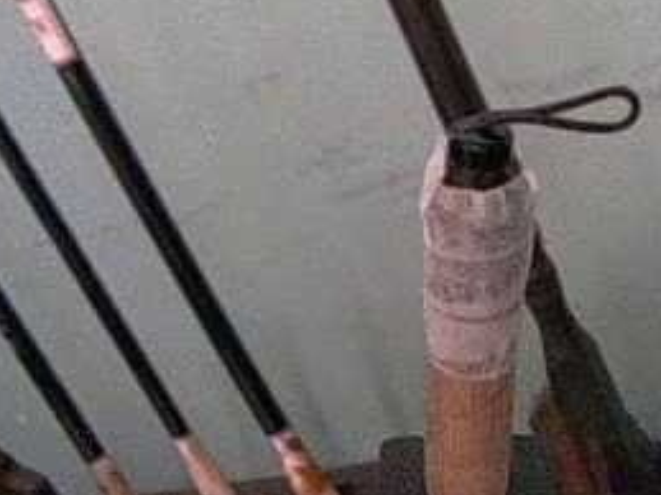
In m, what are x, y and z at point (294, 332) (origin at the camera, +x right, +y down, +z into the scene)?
(-0.016, 0.040, 0.497)

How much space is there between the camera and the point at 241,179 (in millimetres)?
458

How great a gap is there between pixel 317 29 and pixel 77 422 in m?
0.17

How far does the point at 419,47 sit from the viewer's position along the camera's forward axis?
10.03 inches

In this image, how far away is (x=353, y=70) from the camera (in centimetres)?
40.2

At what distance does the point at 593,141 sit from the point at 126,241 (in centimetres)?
24.5

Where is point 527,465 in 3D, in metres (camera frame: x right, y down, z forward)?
(0.030, 0.032, 0.152)

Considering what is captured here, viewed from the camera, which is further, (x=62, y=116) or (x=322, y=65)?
(x=62, y=116)

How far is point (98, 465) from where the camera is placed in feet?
1.23

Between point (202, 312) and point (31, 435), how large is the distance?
1.169 ft

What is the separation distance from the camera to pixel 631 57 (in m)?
0.35

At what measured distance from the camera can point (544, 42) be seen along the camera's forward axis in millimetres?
361

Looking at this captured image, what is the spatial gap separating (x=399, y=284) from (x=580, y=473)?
167 millimetres

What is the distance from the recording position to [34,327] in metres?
0.57

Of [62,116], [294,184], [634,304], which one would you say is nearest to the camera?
[634,304]

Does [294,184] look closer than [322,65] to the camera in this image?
No

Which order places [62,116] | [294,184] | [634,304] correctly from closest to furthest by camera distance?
[634,304], [294,184], [62,116]

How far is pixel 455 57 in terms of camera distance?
0.840 feet

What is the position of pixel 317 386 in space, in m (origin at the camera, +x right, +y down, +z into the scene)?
(-0.005, 0.068, 0.510)

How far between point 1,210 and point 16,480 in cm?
16.7

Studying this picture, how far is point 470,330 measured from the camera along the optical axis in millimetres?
125

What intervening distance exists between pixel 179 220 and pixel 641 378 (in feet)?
0.73
